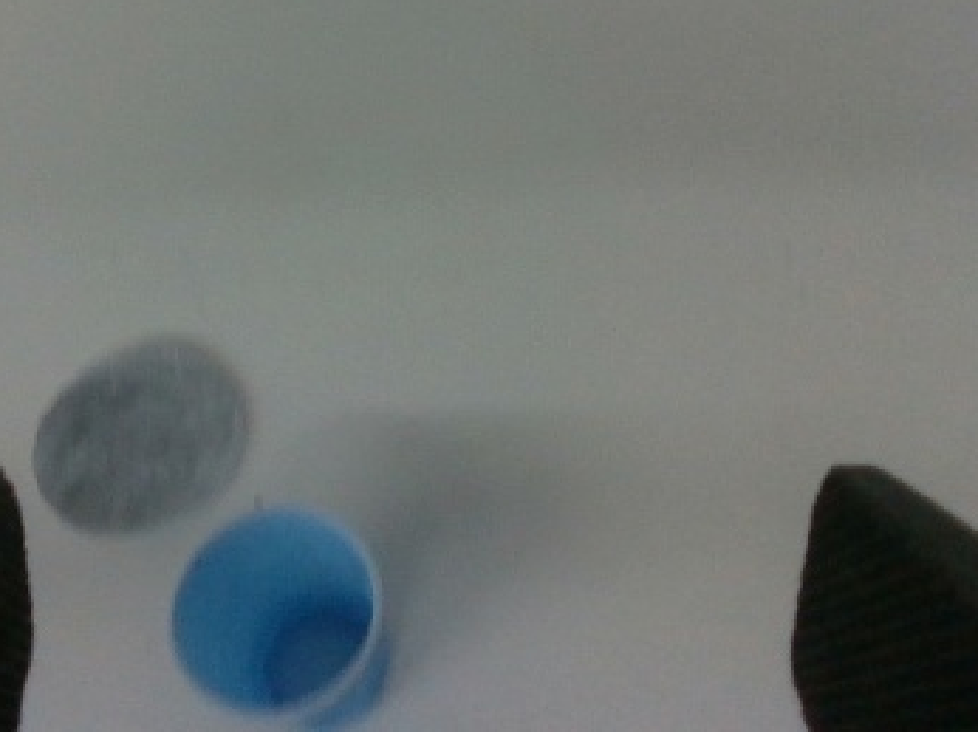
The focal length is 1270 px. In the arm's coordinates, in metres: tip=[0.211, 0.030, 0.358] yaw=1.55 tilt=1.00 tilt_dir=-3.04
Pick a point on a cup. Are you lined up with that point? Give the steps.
Cup: pixel (278, 620)
Going straight down, the gripper lands: below the image
Gap right in the image ≈ -0.092 m
Gap up in the image ≈ 0.117 m
Image right, in the arm's axes = (cos(yaw), sin(yaw)) = (cos(1.55), sin(1.55)) = (0.021, 1.000)
Image up, in the arm's axes = (-sin(yaw), cos(yaw)) = (-1.000, 0.021)
Move = gap right × image right + gap up × image up = -0.092 × (0.021, 1.000) + 0.117 × (-1.000, 0.021) = (-0.119, -0.090) m
New position = tip + move = (0.211, 0.030) + (-0.119, -0.090) = (0.092, -0.060) m
Length of the move = √((-0.119)² + (-0.090)²) = 0.149 m
Lined up (within 0.02 m)? 0.149 ≥ 0.02, so no
